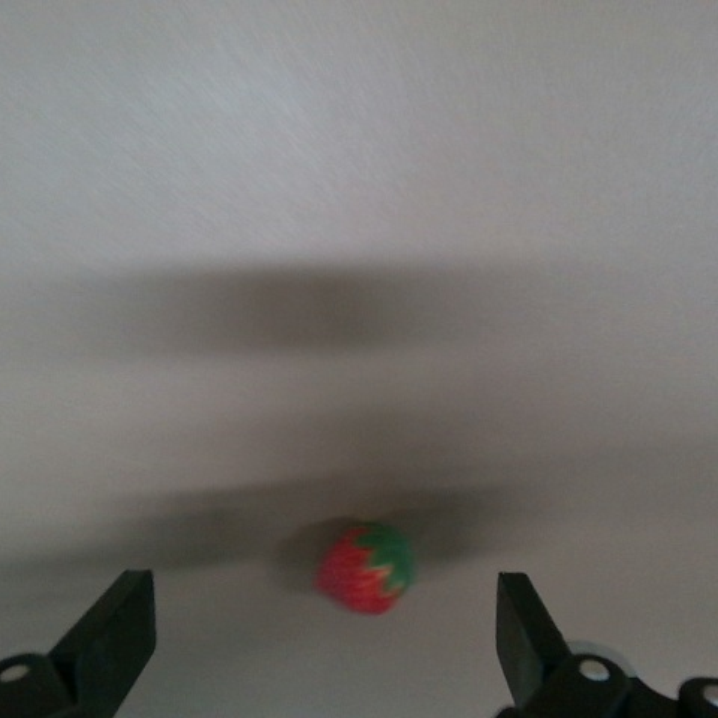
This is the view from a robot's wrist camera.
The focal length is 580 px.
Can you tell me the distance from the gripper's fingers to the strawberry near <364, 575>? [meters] The gap is 0.037m.
